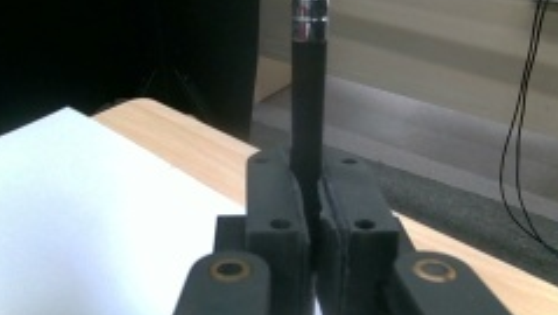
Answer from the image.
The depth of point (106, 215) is 417 mm.
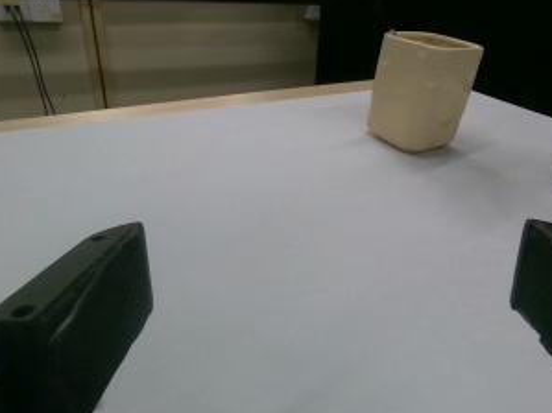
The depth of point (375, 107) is 431 mm.
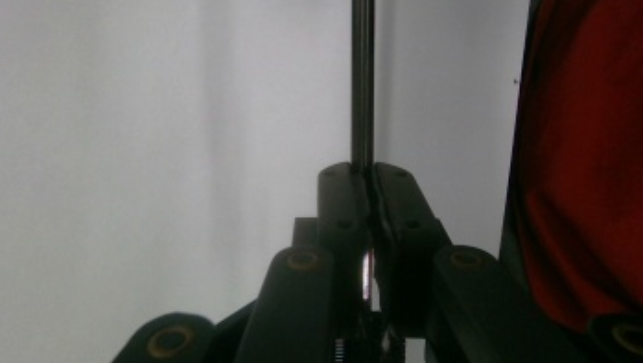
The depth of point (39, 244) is 173 mm.
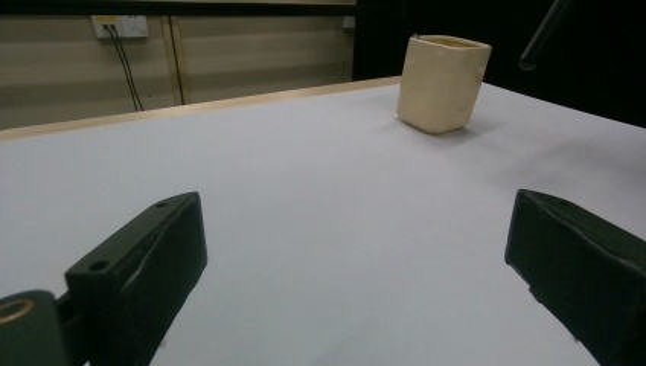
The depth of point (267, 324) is 186 mm.
